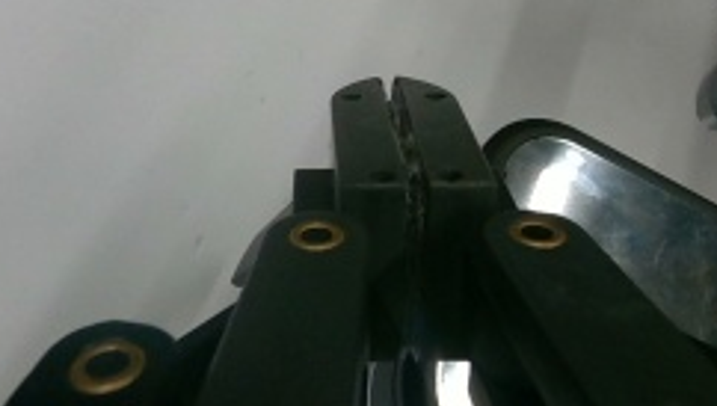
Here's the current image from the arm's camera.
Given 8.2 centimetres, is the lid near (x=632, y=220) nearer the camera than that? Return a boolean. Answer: false
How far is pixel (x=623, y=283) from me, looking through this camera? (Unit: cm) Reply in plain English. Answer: From the viewpoint of this photo, pixel (x=623, y=283) is 7.0 centimetres away.
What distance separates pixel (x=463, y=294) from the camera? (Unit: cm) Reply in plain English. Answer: The depth of pixel (x=463, y=294) is 8.8 centimetres.
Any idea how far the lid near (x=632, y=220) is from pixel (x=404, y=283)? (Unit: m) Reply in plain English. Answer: Pixel (x=404, y=283) lies at a distance from the lid near (x=632, y=220) of about 0.054 metres.
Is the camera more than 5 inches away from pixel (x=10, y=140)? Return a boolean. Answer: true
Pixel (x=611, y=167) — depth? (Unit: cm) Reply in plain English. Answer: The camera sees pixel (x=611, y=167) at a depth of 11.8 centimetres.
